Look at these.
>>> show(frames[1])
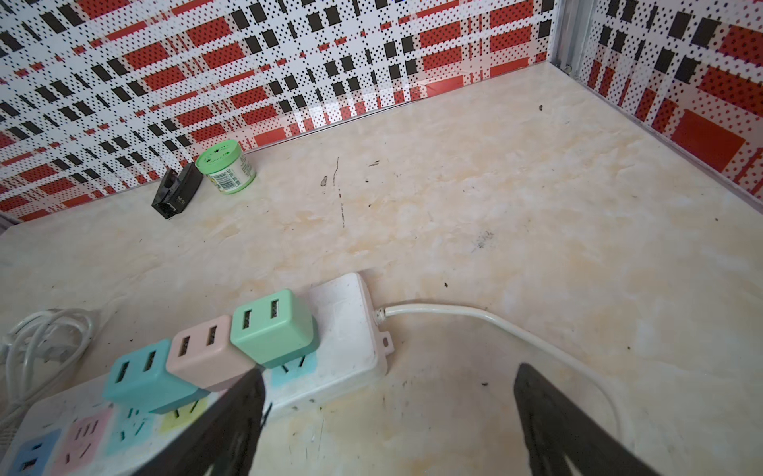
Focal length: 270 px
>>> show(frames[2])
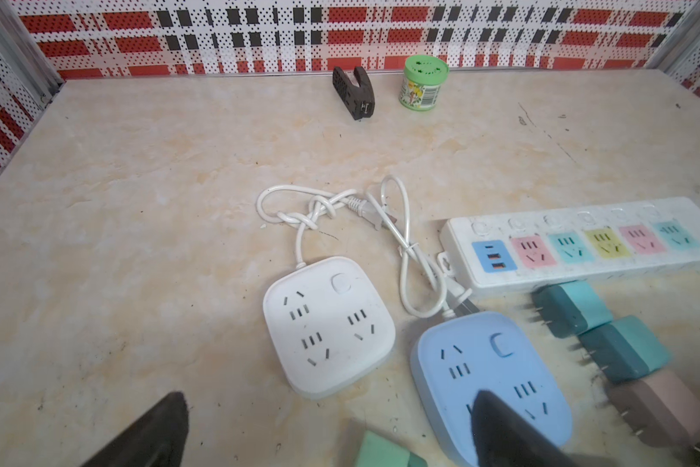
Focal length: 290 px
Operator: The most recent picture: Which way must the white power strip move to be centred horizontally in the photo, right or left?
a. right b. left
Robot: b. left
